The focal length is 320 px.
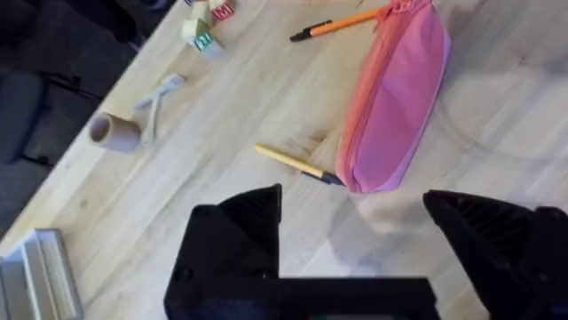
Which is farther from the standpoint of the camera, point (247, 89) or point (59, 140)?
point (59, 140)

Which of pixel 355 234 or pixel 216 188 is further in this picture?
pixel 216 188

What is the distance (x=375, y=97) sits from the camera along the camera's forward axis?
1.082 ft

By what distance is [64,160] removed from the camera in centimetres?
67.2

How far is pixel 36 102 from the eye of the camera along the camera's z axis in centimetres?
153.6

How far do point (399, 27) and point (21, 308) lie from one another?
0.78 meters

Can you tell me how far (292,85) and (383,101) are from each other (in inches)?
6.83

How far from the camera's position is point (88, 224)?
60.7 centimetres

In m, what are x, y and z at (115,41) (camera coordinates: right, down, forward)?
(-1.064, -0.785, 2.079)

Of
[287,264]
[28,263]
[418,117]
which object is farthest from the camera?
[28,263]

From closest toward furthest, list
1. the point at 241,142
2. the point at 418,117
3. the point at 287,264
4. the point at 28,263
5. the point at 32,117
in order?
the point at 418,117, the point at 287,264, the point at 241,142, the point at 28,263, the point at 32,117

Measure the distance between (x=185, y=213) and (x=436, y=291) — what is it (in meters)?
0.36

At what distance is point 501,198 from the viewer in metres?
0.34

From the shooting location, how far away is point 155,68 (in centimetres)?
60.0

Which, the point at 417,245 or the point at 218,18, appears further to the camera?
the point at 218,18

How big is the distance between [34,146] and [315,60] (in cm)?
253.1

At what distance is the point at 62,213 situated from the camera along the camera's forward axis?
0.65 meters

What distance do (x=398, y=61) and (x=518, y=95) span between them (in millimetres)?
142

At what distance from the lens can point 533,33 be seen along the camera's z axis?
0.35 metres

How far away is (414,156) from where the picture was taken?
38.6 cm

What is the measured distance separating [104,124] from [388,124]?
473mm

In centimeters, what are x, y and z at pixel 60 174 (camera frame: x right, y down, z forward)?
(-45.6, 2.3, 66.8)

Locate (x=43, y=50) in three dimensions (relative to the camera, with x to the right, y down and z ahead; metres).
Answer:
(-1.780, -0.850, 2.426)
